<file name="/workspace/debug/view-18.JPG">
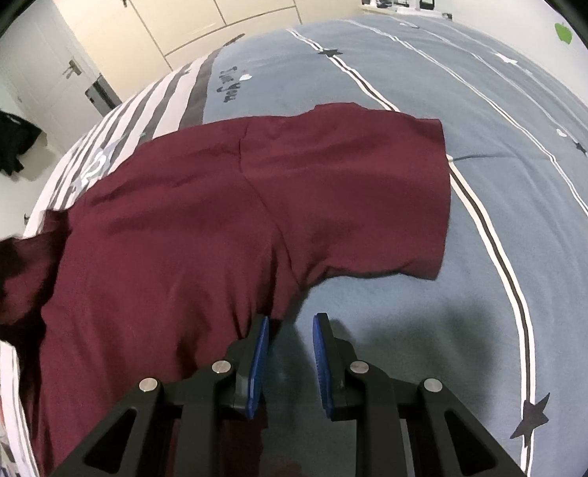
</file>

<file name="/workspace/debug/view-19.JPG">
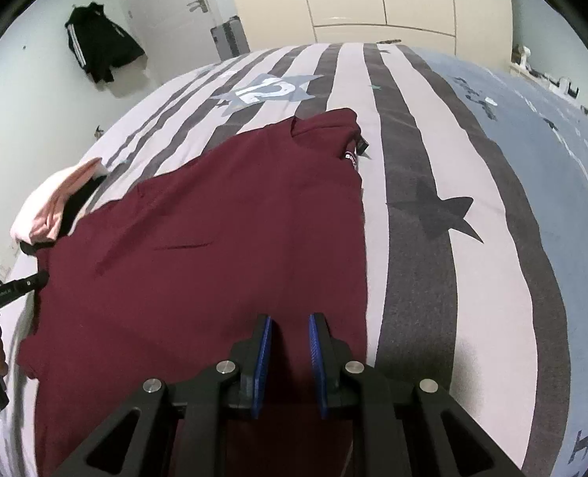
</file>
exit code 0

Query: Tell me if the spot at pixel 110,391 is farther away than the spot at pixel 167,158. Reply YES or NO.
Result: NO
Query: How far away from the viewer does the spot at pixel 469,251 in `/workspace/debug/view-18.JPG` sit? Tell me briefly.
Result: Somewhere near 0.150 m.
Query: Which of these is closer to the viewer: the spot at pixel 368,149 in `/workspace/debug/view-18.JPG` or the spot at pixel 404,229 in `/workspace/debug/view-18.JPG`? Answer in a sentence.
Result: The spot at pixel 404,229 in `/workspace/debug/view-18.JPG` is closer to the camera.
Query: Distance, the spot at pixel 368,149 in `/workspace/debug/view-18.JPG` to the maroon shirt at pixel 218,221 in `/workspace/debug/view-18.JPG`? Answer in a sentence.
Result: The distance is about 0.134 m.
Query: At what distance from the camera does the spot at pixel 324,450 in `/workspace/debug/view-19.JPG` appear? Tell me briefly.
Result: Depth: 0.079 m.
